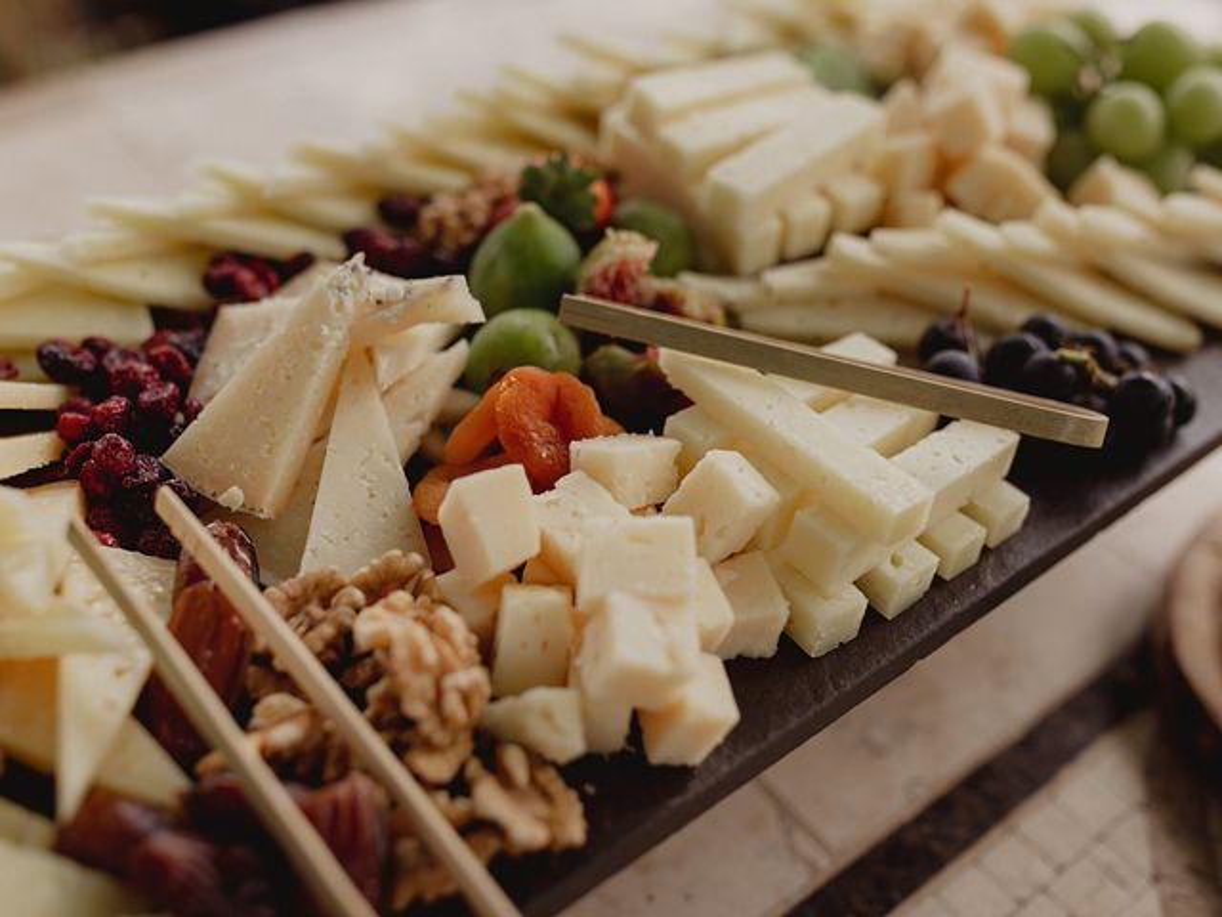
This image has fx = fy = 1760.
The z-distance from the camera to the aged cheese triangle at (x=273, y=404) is 44.0cm.
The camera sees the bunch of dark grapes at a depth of 47.6cm.
